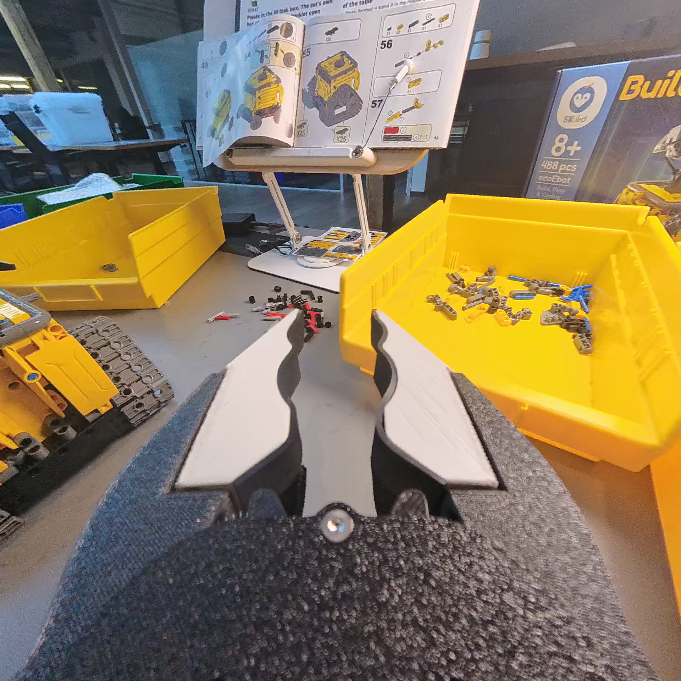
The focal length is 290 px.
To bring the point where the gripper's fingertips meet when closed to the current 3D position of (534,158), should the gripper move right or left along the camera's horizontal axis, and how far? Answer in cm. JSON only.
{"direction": "right", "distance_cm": 25.2}

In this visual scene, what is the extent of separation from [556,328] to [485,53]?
5.619ft

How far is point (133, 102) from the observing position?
4770 mm

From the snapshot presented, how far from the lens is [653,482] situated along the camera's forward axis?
0.597 feet

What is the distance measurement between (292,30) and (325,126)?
10.5cm

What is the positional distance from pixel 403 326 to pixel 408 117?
0.724ft

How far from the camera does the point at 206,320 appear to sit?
1.209 feet

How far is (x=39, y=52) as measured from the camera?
3623 mm

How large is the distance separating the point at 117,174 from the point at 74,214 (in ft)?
13.008

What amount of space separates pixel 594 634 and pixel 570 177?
457 mm

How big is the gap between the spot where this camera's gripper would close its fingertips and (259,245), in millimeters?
469

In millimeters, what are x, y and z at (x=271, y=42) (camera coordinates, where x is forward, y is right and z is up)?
(323, -78, 336)

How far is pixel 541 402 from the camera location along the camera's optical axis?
0.177 meters

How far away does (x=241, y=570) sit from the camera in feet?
0.151

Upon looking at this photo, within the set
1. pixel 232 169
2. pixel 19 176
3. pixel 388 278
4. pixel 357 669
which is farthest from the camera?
pixel 19 176

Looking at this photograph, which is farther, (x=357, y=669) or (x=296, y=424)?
(x=296, y=424)

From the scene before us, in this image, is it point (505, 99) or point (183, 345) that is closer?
point (183, 345)

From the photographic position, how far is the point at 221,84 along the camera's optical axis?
1.249ft

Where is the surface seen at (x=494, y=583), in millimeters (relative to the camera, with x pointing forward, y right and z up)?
(45, 24, -38)

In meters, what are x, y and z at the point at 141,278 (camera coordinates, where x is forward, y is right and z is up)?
(0.354, -0.247, 0.077)

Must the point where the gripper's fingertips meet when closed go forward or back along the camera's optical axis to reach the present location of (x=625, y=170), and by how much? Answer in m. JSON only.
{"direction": "forward", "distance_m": 0.155}

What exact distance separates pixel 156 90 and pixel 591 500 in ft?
22.547

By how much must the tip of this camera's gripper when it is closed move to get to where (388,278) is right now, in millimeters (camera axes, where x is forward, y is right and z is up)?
(131, 48, 47)

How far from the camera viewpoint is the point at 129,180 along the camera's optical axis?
0.745 m

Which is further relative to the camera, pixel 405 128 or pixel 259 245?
pixel 259 245

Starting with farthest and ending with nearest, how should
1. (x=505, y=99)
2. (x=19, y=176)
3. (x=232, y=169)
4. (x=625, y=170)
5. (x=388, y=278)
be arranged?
(x=19, y=176) > (x=505, y=99) > (x=232, y=169) > (x=625, y=170) > (x=388, y=278)

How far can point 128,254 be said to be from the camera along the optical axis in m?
0.570
